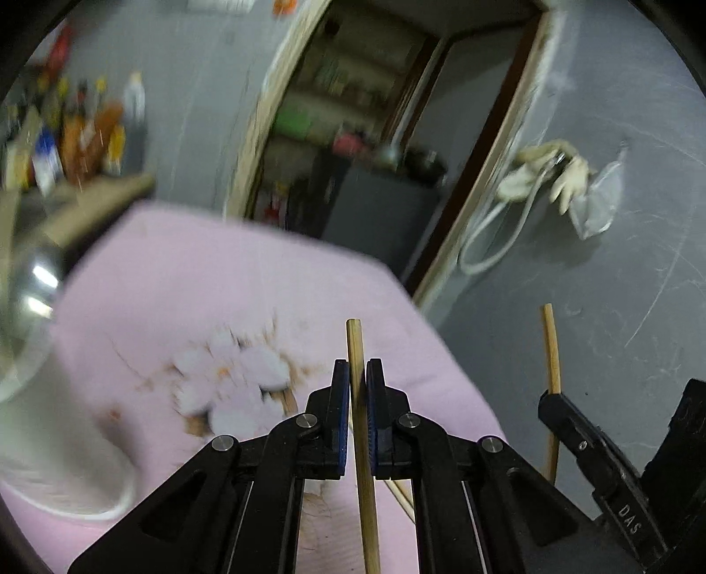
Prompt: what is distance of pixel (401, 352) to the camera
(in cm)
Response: around 31.1 centimeters

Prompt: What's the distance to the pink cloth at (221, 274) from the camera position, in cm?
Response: around 29.7 centimeters

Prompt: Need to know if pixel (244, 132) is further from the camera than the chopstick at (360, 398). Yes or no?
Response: yes

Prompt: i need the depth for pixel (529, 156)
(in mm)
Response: around 615 millimeters

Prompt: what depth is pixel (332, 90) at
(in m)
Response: around 1.470 meters

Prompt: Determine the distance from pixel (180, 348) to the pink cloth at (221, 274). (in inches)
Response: around 4.9 inches

